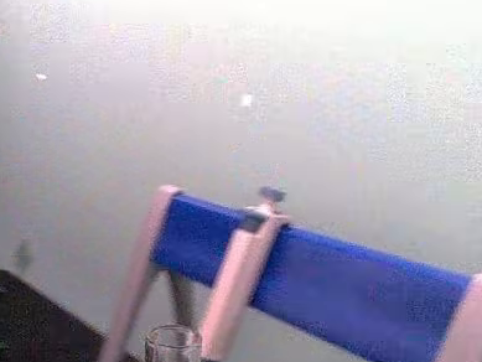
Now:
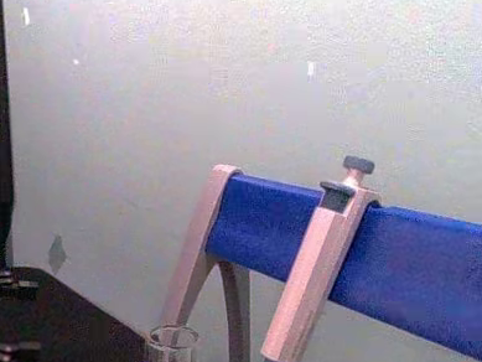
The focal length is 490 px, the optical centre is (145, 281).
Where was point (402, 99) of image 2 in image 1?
[318, 134]
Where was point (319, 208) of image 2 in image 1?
[239, 230]
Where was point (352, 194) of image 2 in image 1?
[266, 219]
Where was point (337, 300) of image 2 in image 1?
[256, 306]
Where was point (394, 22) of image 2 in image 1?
[312, 69]
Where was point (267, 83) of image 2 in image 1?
[210, 111]
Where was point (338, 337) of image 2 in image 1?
[269, 336]
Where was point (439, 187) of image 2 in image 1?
[347, 210]
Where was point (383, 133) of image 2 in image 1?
[304, 161]
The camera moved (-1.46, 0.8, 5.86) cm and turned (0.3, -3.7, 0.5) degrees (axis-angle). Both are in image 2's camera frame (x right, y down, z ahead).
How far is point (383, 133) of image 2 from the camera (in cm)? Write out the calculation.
In image 1: (304, 161)
Lens distortion: small
With the camera's turn undone = (304, 161) rotated by (-0.3, 3.7, -0.5) degrees = (338, 159)
Parallax in x = 338 − 383 = -45 px
Pixels from centre = 338 − 145 = 193 px
Depth = (focal length × move right − pixels from centre × move ahead) / parallax = (490 × (-1.46) − 193 × 5.86) / (-45) = (-715.4 − 1130.98) / (-45) = -1846.38 / (-45) = 41.0 cm
